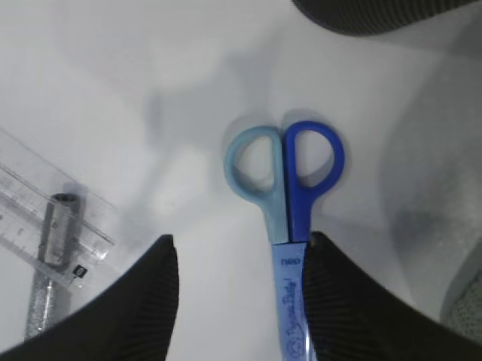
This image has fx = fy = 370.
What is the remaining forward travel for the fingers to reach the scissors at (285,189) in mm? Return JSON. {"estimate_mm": 47}
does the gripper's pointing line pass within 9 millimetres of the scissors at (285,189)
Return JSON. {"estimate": false}
